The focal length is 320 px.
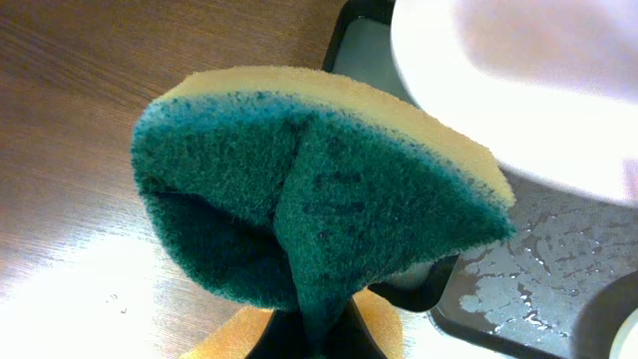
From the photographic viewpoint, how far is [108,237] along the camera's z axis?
14.51 inches

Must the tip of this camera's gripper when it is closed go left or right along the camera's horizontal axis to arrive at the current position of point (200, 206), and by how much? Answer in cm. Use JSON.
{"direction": "left", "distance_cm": 2.4}

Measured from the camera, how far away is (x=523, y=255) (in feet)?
1.15

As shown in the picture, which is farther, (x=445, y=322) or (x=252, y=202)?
(x=445, y=322)

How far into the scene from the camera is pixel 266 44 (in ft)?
1.11

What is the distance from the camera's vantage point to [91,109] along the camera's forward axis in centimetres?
35.0

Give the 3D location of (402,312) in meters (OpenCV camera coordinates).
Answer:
(0.094, 0.150, 0.367)

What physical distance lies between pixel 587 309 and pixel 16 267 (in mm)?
659

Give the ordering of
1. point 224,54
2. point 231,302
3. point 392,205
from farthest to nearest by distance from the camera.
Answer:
point 231,302 → point 224,54 → point 392,205

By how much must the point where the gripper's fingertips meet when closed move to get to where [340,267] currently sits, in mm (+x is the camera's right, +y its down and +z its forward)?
(5, -15, -27)

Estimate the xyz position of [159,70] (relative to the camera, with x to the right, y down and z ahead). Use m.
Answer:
(-0.171, -0.118, 0.344)

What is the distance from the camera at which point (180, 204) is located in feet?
0.22

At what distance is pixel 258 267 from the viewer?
7.8 cm

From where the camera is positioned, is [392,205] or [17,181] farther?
[17,181]

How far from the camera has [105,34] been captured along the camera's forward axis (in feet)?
1.12

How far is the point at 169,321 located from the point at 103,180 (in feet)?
0.59

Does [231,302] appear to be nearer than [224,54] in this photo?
No

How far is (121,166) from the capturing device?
0.36 metres

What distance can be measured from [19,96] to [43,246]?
17.1cm

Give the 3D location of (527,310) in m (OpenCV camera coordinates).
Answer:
(0.234, 0.146, 0.360)

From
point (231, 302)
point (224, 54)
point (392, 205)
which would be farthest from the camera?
point (231, 302)

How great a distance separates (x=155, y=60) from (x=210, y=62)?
0.06m

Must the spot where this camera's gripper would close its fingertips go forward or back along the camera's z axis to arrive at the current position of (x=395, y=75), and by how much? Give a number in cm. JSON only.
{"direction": "forward", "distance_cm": 23.7}

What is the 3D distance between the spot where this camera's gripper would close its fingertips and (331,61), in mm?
275

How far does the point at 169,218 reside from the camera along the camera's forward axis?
0.222ft

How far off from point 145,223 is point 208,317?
131mm

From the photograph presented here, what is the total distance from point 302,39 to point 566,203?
330mm
